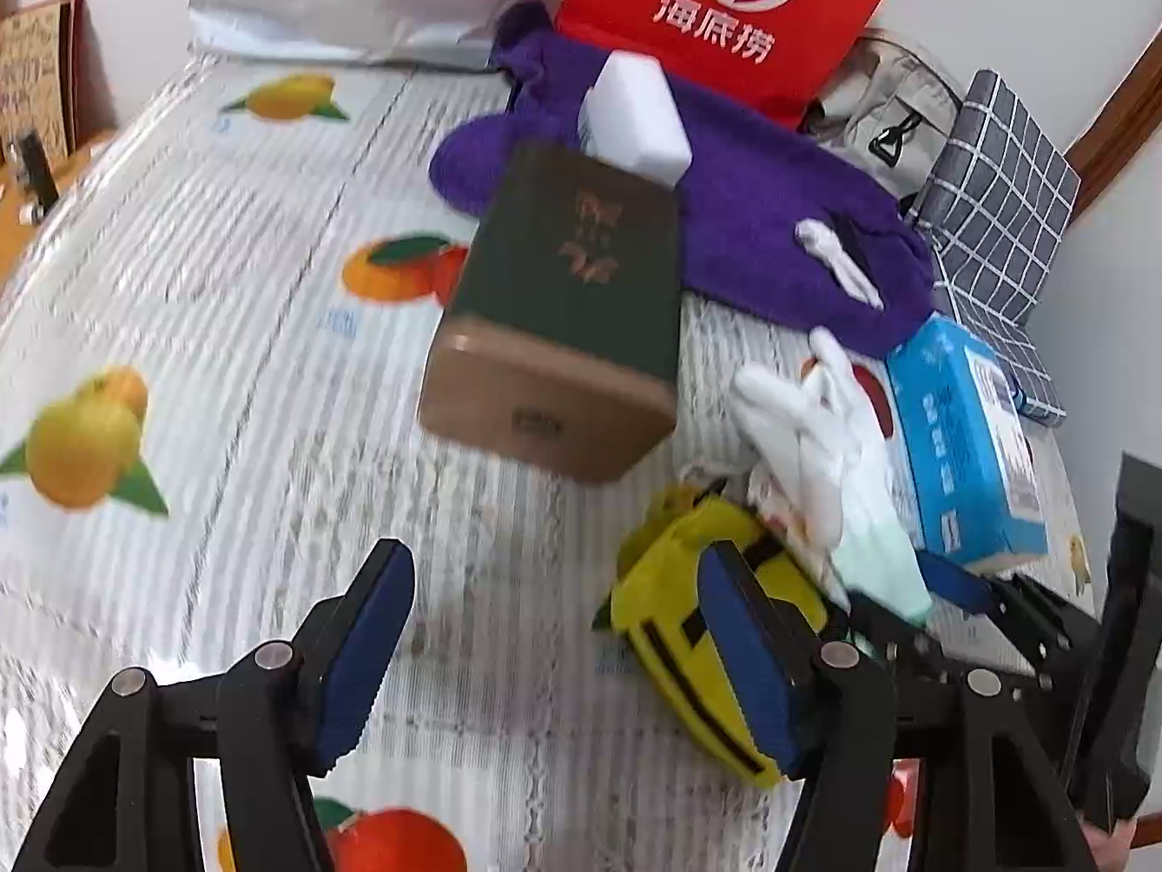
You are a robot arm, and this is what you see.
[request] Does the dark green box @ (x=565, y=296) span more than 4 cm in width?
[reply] yes
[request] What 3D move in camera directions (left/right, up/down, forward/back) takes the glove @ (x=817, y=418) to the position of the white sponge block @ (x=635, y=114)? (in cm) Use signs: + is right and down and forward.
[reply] [-8.1, -15.0, +0.8]
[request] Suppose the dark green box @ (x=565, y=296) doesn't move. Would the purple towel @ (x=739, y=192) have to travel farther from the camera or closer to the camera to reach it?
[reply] closer
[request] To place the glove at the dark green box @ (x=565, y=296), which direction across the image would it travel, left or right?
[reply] left
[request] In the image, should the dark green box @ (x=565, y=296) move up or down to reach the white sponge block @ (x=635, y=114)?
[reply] up
